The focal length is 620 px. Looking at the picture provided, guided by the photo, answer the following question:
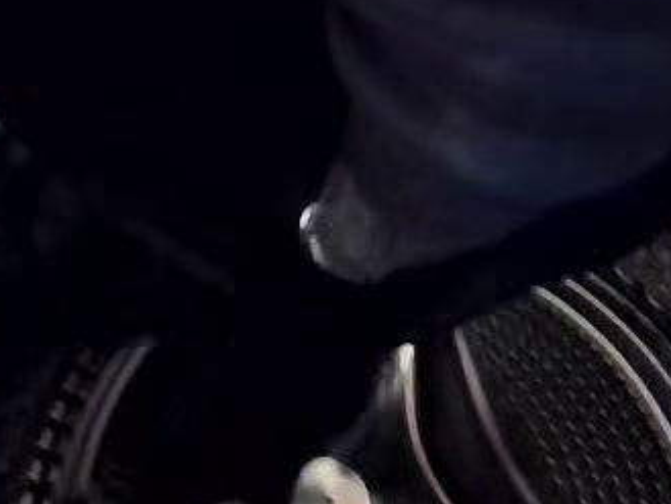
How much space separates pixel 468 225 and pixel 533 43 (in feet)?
0.121

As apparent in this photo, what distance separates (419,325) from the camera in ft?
0.435

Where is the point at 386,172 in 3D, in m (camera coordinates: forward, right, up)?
(0.099, 0.008, 0.013)

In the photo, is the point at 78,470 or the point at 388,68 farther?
the point at 78,470

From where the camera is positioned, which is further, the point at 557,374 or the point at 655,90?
the point at 557,374

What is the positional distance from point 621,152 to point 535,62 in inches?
0.94

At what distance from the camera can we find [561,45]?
71mm

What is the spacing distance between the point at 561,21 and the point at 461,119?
1.9 cm

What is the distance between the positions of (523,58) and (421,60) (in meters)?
0.012

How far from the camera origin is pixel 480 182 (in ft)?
0.306

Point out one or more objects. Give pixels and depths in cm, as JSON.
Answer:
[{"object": "dotted drum", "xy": [584, 472], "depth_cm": 48.6}]

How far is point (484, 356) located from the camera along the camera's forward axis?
1.721 ft

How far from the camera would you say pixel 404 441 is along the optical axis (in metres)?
0.525

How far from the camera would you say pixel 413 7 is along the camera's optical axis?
0.234ft

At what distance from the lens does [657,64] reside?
7.5 cm

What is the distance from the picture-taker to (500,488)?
1.661ft

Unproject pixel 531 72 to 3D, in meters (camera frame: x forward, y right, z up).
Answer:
(0.074, 0.022, 0.021)
